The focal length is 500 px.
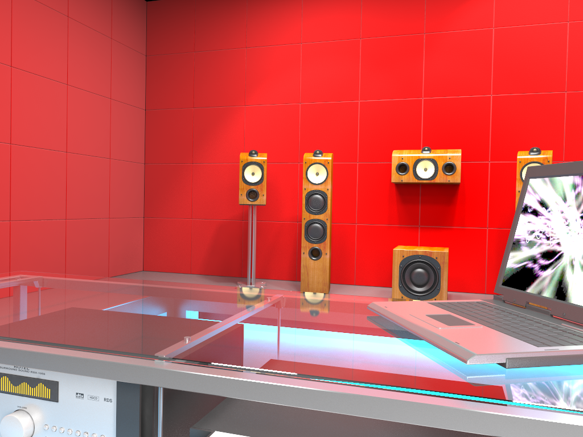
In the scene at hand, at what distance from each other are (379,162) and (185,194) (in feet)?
5.80

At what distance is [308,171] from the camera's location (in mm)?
3646

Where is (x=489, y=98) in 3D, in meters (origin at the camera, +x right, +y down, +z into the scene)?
(1.49, -0.90, 3.79)

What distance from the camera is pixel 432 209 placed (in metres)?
3.93

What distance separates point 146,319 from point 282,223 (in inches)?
136

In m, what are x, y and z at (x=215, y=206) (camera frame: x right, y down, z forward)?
(-0.68, -0.10, 4.49)

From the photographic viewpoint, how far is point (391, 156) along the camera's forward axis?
4.02m

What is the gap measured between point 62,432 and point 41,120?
326cm

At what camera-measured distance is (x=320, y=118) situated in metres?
4.19

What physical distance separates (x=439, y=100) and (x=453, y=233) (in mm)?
1030

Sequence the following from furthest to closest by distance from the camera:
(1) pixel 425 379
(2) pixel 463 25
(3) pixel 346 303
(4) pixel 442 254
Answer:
(2) pixel 463 25, (4) pixel 442 254, (3) pixel 346 303, (1) pixel 425 379

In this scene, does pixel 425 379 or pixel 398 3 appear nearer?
pixel 425 379

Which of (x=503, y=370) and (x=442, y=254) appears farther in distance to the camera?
(x=442, y=254)

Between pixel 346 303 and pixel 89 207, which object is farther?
pixel 89 207

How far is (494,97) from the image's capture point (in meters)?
3.78

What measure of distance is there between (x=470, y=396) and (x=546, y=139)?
3641mm

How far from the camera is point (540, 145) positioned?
3.69m

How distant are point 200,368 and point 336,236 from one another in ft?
11.6

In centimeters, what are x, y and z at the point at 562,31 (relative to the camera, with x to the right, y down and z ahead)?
(195, -135, 363)

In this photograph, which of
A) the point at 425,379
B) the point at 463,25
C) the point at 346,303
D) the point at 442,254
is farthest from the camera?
the point at 463,25

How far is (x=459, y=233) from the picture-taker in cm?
387

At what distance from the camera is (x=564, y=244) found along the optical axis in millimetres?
861

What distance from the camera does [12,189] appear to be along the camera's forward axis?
3.30 meters
